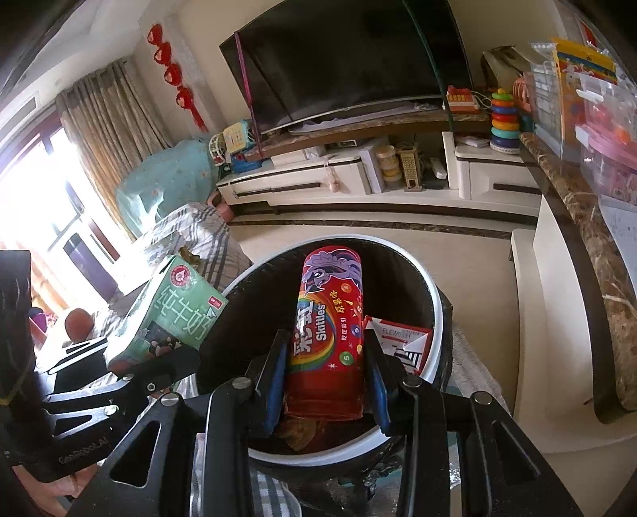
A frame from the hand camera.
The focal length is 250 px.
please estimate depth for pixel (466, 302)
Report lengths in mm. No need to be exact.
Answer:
655
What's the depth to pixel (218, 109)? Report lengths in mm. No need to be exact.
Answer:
1482
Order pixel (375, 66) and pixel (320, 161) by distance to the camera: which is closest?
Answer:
pixel (375, 66)
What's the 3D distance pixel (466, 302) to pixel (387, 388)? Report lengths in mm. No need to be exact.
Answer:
718
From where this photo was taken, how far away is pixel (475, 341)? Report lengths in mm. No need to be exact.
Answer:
557
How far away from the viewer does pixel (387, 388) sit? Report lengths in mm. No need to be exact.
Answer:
74
